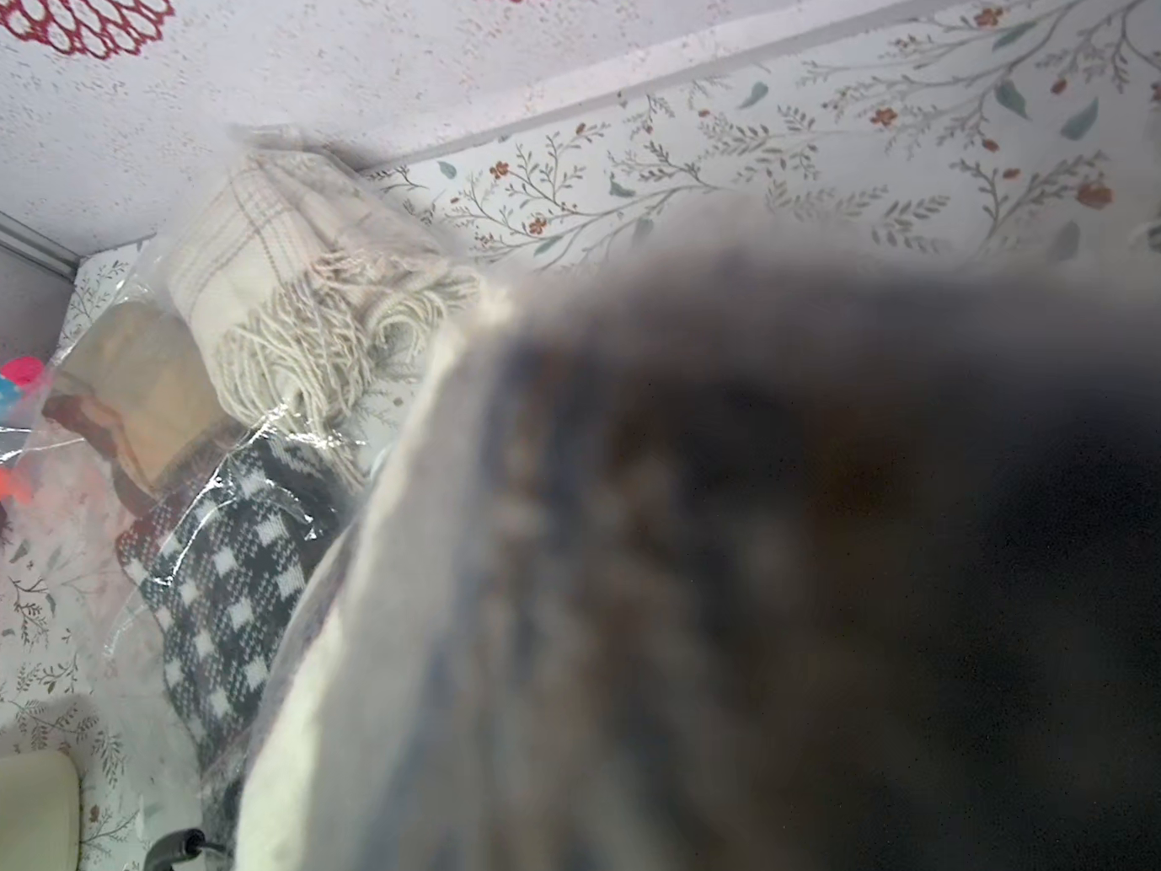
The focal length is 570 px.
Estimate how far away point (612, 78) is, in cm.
51.3
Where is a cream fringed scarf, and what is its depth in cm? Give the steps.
Pixel: (312, 282)
Edge pixels: (229, 413), (366, 190)
Apparent size = sqrt((366 - 229)**2 + (413 - 190)**2) = 262 px
Physical size ~ 22.4 cm
Depth = focal length * physical size / apparent size = 570 * 22.4 / 262 = 48.7 cm
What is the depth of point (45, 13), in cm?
48.0
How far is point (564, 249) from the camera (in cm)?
47.4
